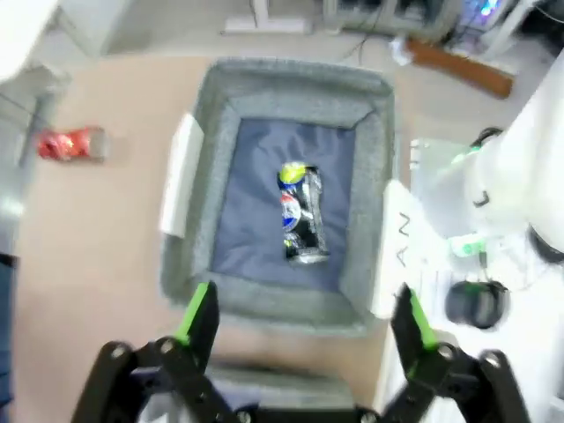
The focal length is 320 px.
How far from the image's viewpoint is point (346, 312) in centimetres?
34.4

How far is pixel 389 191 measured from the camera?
303 millimetres

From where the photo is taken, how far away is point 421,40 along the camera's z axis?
131.7 centimetres

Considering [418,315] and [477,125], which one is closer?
[418,315]

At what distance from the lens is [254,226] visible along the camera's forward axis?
1.299 feet

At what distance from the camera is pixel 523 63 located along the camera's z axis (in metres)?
1.33

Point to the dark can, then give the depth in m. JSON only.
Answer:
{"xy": [300, 217], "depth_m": 0.353}

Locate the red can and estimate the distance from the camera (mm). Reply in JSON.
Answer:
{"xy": [70, 144], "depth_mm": 402}

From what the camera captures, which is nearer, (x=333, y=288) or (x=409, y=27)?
(x=333, y=288)

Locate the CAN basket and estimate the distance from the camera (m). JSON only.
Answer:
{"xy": [290, 84], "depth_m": 0.376}

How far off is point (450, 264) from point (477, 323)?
117 mm

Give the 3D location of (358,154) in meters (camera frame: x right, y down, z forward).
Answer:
(0.099, -0.080, 0.402)

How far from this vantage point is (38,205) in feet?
1.42

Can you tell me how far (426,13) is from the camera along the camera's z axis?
121.3cm

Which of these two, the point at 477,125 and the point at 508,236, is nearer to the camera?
the point at 508,236

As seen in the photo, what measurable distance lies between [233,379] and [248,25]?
5.475ft

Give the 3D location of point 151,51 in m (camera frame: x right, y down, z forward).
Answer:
(-0.739, -0.929, 1.534)

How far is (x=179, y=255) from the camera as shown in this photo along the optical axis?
33.7cm

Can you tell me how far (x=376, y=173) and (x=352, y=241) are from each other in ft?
0.29

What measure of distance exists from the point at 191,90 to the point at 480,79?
1477mm
